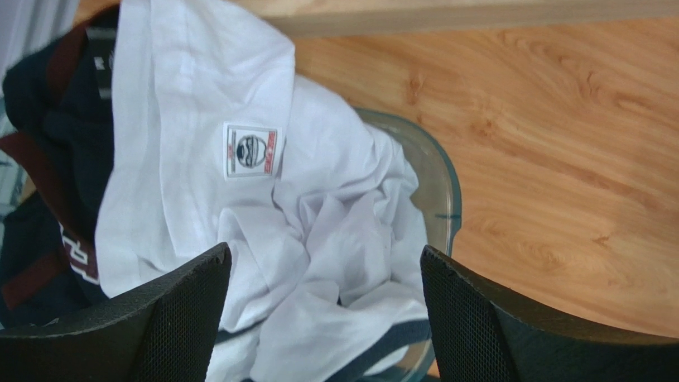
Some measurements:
tool tip to the dark navy garment at <44, 159> = 0.196 m.
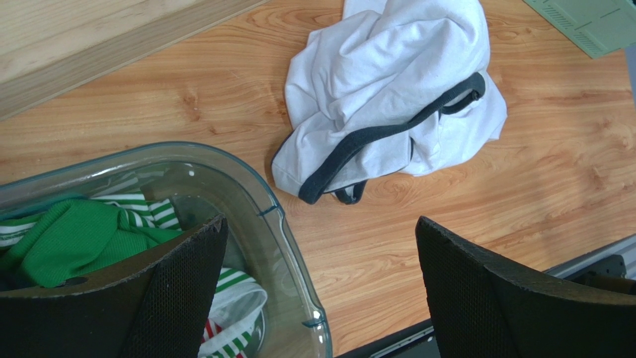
tool tip to the tub at <294, 254> = 0.117 m.
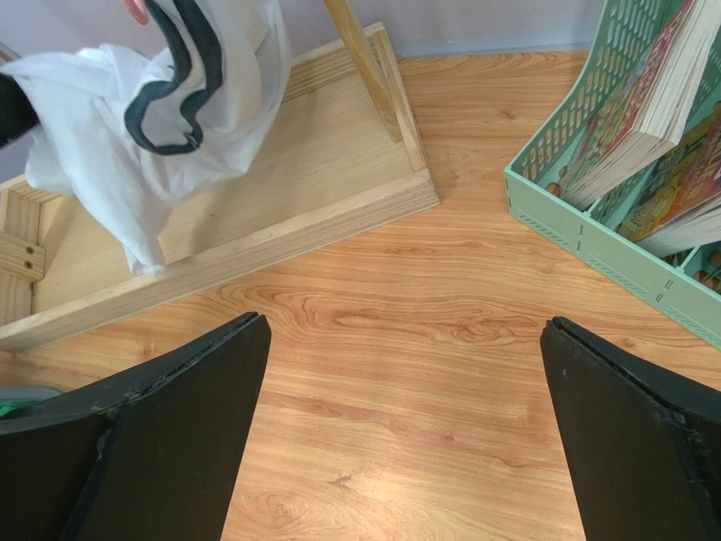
tool tip to the green file holder at <652, 270> = 0.304 m.
